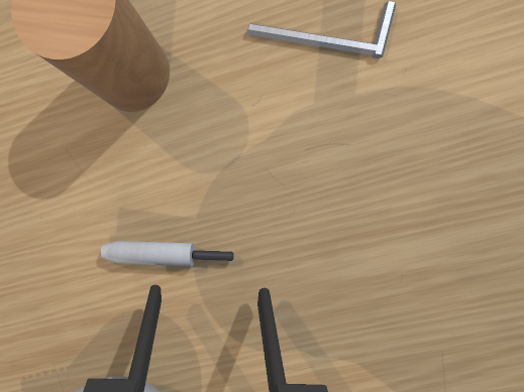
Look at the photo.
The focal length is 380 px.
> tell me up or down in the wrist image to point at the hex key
up
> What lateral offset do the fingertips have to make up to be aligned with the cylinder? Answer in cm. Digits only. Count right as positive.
-4
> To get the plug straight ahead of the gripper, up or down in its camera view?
up
